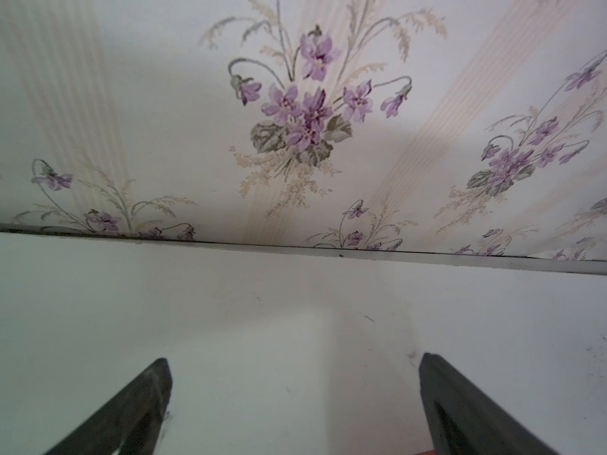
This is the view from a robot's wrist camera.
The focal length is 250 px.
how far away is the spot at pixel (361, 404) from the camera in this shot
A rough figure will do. 20 cm
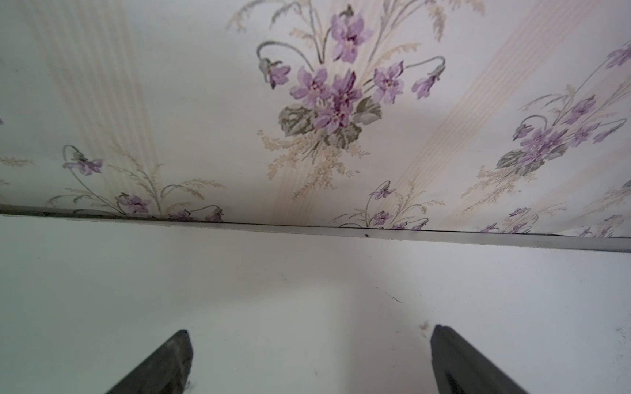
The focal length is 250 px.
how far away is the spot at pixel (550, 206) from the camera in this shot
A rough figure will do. 34 cm
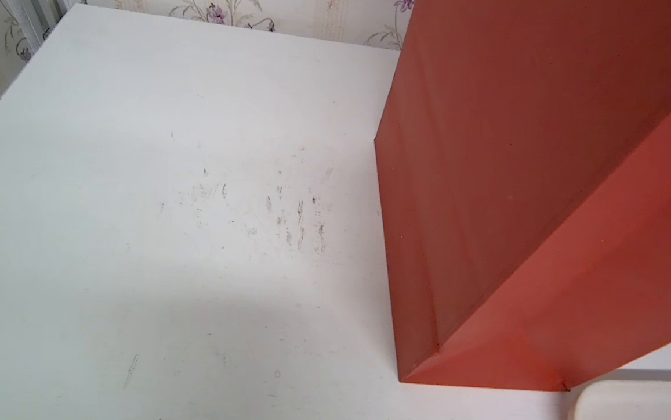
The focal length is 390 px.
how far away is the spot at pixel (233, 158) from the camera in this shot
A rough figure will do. 34 cm
